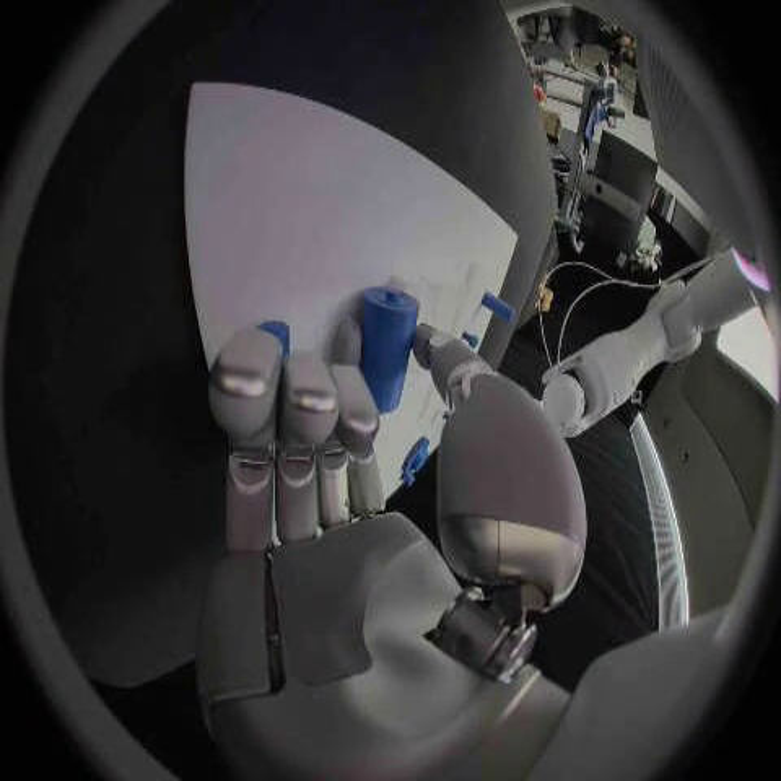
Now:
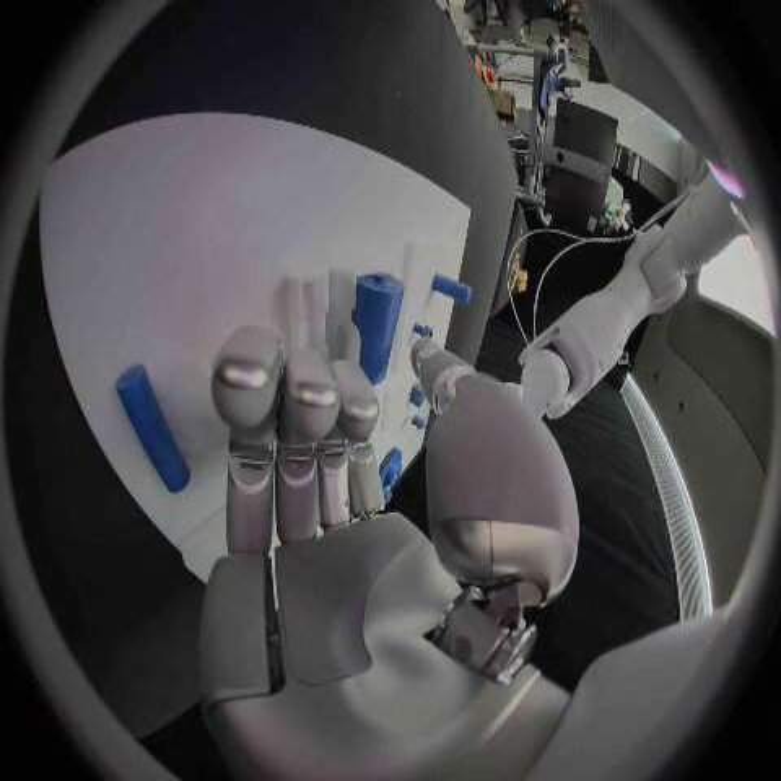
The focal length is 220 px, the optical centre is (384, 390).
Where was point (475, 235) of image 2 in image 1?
[517, 257]
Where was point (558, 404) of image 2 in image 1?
[572, 425]
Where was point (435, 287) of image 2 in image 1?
[484, 302]
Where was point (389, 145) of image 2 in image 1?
[470, 177]
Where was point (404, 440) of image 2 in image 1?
[431, 432]
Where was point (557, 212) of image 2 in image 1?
[589, 240]
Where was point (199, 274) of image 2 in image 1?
[328, 256]
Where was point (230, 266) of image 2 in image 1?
[352, 256]
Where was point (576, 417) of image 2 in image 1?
[586, 446]
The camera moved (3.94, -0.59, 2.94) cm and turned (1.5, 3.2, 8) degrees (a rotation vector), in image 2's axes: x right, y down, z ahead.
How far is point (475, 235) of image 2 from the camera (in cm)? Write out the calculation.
In image 1: (517, 257)
Lens distortion: too large to triangulate
Estimated depth ≈ 31.1 cm
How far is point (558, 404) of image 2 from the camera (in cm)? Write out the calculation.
In image 1: (572, 425)
Lens distortion: too large to triangulate
Estimated depth ≈ 26.8 cm
